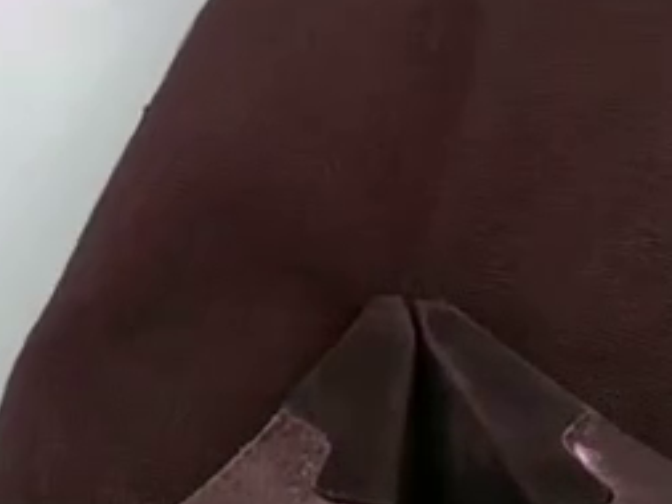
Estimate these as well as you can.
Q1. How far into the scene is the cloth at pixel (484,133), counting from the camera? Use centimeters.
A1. The camera is 12.3 centimeters from the cloth at pixel (484,133).

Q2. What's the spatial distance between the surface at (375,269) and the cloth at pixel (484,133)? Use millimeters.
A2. roughly 26 millimeters

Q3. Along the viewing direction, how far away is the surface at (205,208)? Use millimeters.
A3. 121 millimeters or so.

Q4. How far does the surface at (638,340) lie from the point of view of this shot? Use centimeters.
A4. Looks like 11.3 centimeters.

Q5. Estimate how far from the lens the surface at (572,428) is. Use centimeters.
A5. About 7.2 centimeters.

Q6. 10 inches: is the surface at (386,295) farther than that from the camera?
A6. no

